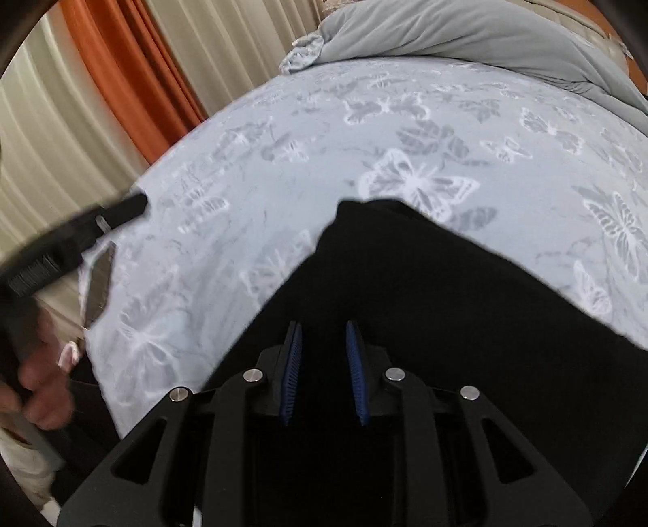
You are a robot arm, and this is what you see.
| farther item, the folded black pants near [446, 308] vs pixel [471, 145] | pixel [471, 145] |
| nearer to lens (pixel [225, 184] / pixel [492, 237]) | pixel [492, 237] |
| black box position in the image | not in view |
